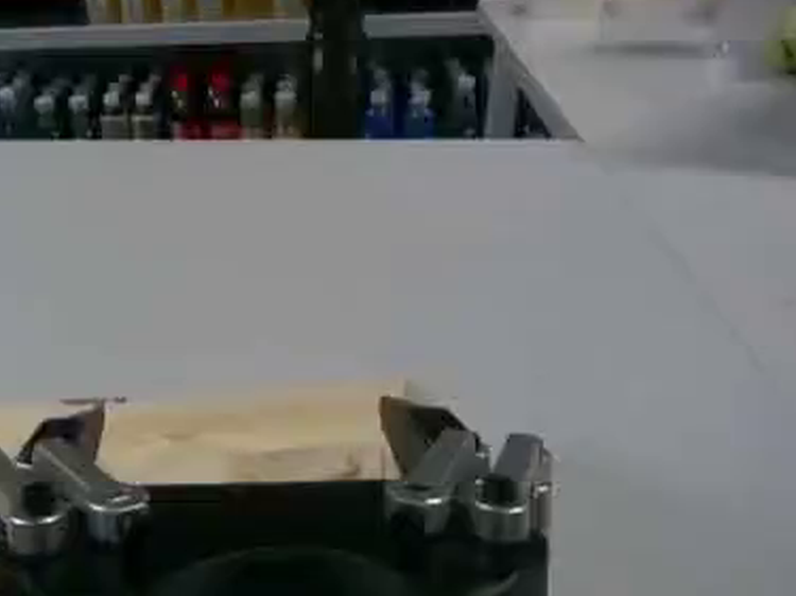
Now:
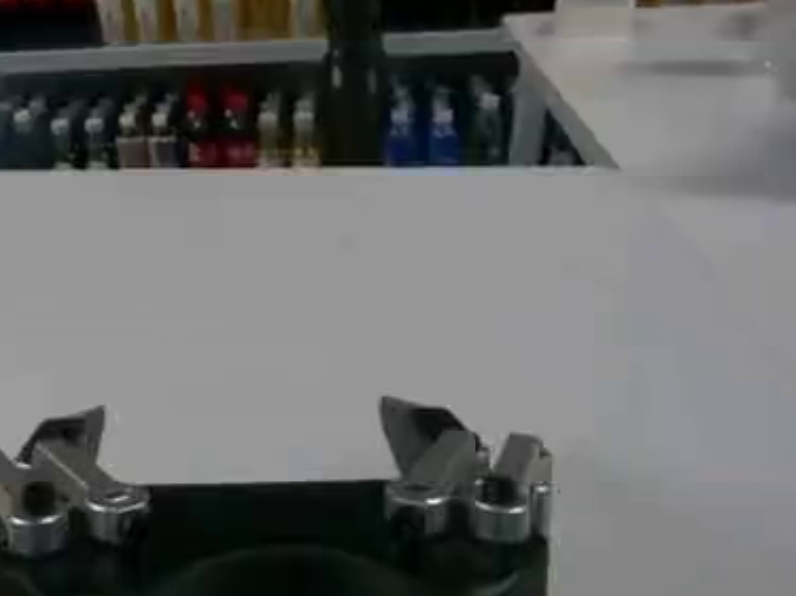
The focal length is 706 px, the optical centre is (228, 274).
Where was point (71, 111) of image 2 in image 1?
[55, 88]
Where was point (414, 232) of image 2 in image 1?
[391, 198]
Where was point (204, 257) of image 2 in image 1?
[194, 221]
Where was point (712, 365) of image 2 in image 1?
[658, 314]
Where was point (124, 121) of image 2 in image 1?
[108, 100]
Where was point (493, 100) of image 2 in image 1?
[468, 82]
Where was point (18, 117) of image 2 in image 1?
[1, 94]
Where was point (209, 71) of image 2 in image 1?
[192, 50]
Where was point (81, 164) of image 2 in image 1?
[64, 140]
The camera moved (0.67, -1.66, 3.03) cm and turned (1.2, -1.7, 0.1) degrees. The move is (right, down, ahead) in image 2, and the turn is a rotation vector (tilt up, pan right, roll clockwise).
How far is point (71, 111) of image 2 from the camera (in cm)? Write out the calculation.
Match in image 1: (55, 88)
Lens distortion: small
Without the rotation = (55, 88) rotated by (-1.2, 1.7, -0.1) degrees = (78, 105)
Disparity in x = 78 - 71 = 7 px, too small to triangulate
Estimated depth ≈ 149.8 cm
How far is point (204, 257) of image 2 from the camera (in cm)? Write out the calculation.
Match in image 1: (194, 221)
Lens distortion: small
Without the rotation = (194, 221) rotated by (-1.2, 1.7, -0.1) degrees = (215, 236)
Disparity in y = 236 - 257 = -21 px
Pixels from centre = 236 - 274 = -38 px
Depth = (focal length * move down - pixels from centre * move ahead) / disparity = (706 * (-1.66) - (-38) * 3.03) / (-21) = (-1171.96 - (-115.14)) / (-21) = -1056.82 / (-21) = 50.3 cm
